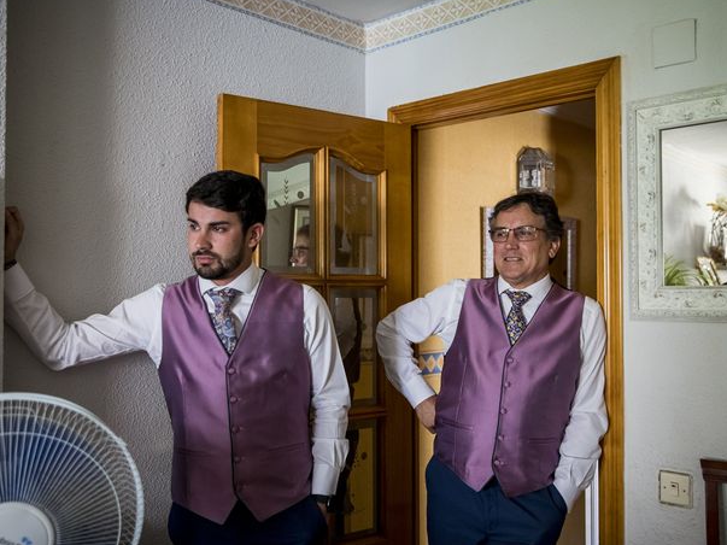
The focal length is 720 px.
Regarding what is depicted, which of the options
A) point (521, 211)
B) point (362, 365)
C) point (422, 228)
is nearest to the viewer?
point (521, 211)

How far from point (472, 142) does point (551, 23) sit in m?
1.10

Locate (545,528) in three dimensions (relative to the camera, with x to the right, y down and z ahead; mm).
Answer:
(519, 731, 2034)

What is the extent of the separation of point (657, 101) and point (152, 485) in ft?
6.42

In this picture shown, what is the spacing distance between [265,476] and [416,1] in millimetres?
1872

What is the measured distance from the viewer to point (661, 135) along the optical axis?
84.3 inches

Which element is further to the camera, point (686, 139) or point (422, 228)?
point (422, 228)

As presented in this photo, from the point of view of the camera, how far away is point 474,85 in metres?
2.65

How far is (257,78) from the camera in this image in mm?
2620

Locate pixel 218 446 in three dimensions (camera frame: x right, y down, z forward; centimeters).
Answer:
(-37, 44, 182)

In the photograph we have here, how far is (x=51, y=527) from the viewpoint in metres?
1.24

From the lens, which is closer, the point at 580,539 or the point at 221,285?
the point at 221,285

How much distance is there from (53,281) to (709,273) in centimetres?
188

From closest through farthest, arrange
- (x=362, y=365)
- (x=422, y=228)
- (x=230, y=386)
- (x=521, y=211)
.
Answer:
(x=230, y=386)
(x=521, y=211)
(x=362, y=365)
(x=422, y=228)

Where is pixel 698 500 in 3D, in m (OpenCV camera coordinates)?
(0.96, 0.66, 2.04)

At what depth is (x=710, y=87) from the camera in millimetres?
2051

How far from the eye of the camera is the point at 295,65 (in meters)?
2.75

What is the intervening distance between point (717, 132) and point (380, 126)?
3.87 feet

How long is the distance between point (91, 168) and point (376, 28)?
1374mm

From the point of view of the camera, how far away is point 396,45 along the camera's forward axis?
2918 mm

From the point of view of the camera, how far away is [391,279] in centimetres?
274

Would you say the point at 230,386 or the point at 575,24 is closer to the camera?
the point at 230,386

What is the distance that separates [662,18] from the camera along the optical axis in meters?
2.16
